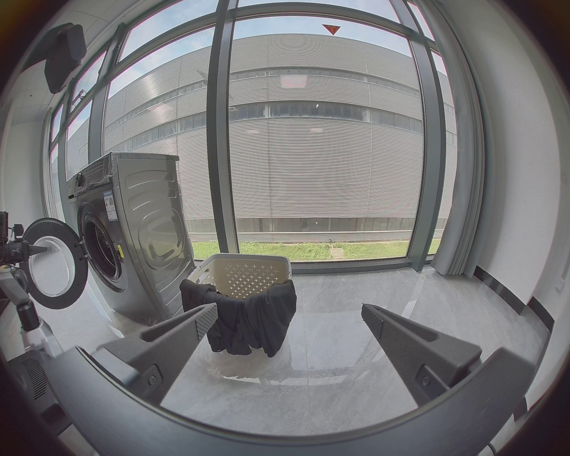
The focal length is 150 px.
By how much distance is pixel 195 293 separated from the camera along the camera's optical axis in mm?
432

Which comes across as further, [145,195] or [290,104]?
[290,104]

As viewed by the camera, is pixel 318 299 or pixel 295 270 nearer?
pixel 318 299

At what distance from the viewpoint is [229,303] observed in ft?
1.429

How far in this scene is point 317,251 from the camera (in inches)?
42.44

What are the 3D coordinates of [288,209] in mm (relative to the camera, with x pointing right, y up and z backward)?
(19, 121, -986)

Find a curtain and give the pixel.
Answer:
(463, 178)

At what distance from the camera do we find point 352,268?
106.2 centimetres

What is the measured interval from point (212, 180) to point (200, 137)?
331mm

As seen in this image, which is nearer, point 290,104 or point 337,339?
point 337,339

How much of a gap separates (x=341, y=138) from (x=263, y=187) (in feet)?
1.904

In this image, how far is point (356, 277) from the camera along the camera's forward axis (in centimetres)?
101.8

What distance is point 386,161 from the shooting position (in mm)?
873

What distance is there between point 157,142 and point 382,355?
71.57 inches

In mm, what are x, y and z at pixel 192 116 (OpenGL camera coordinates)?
(-615, 731, -776)

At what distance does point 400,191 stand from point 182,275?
1.485 metres

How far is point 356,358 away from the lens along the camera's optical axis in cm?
48.7

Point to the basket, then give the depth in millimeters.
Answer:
[240,272], 700 millimeters

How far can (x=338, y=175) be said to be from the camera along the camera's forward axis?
0.914 metres
